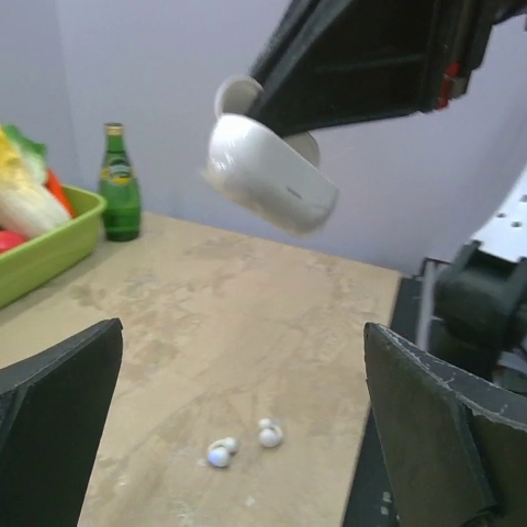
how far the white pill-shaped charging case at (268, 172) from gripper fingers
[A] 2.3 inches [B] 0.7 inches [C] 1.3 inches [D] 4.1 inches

A

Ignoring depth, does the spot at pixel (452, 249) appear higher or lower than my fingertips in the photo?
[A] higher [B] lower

A

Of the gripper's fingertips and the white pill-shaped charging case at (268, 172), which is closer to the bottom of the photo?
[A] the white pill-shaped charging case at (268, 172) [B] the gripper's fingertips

B

